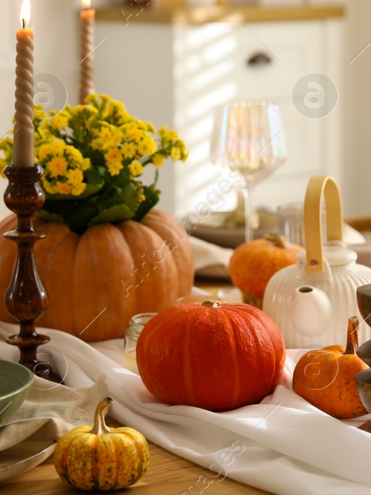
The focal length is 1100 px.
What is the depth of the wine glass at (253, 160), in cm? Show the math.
Edge pixels: (247, 101), (247, 242)
Real span: about 22.4 cm
Span in pixels = 242 - 101 = 141 px
Depth = focal length * real span / span in pixels = 1100 * 22.4 / 141 = 174.8 cm
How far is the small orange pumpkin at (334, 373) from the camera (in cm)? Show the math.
Edge pixels: (350, 317), (349, 418)
Real span: about 10.6 cm
Span in pixels = sqrt((350 - 349)^2 + (418 - 317)^2) = 101 px
Depth = focal length * real span / span in pixels = 1100 * 10.6 / 101 = 115.4 cm
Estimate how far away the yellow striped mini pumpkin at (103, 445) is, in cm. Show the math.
Edge pixels: (73, 487), (136, 429)
Real span: about 7.9 cm
Span in pixels = sqrt((136 - 73)^2 + (487 - 429)^2) = 86 px
Depth = focal length * real span / span in pixels = 1100 * 7.9 / 86 = 101.0 cm
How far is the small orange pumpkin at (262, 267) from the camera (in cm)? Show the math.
Edge pixels: (291, 243), (245, 302)
Real span: about 10.8 cm
Span in pixels = sqrt((291 - 245)^2 + (302 - 243)^2) = 75 px
Depth = focal length * real span / span in pixels = 1100 * 10.8 / 75 = 158.4 cm
